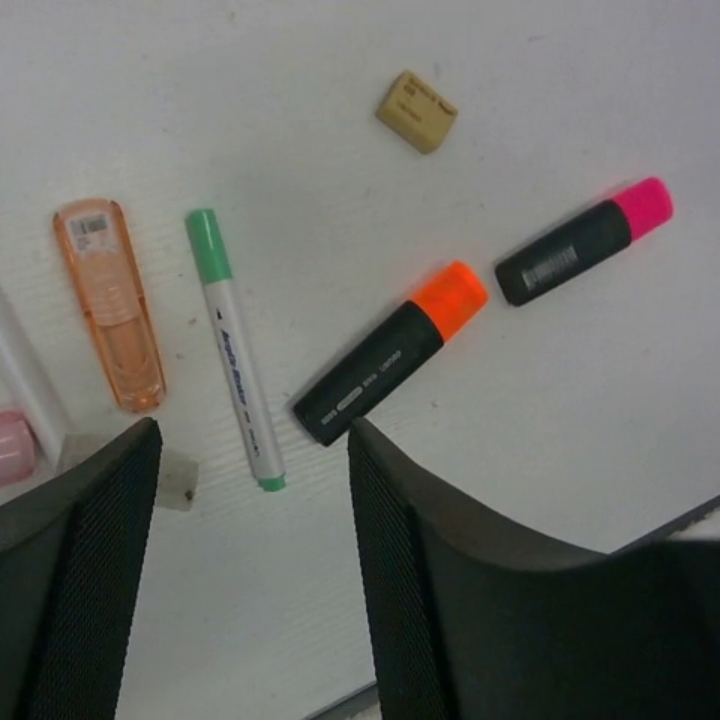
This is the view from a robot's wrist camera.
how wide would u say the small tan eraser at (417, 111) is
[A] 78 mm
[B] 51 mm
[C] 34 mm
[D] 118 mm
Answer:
[C]
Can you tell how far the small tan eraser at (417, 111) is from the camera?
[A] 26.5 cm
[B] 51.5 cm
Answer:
[A]
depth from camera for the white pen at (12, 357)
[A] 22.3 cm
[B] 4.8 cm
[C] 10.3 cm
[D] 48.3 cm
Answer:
[A]
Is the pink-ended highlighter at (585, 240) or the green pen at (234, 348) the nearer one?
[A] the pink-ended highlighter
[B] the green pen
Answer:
[B]
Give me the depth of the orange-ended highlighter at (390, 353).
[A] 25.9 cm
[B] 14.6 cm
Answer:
[A]
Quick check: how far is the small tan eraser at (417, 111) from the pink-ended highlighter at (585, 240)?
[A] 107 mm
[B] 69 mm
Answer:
[A]
